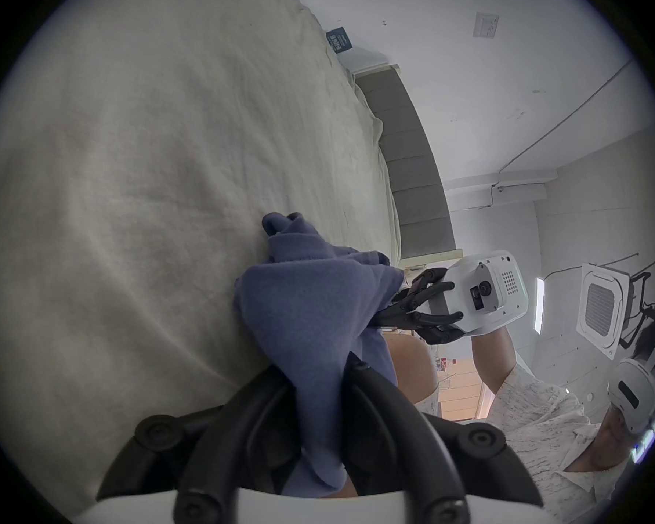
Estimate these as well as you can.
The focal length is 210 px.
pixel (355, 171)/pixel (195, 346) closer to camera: pixel (195, 346)
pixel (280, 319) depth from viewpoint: 8.2 centimetres
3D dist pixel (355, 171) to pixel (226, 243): 41.3 centimetres
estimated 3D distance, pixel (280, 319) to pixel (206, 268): 3.7 centimetres
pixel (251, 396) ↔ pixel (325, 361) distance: 3.4 centimetres
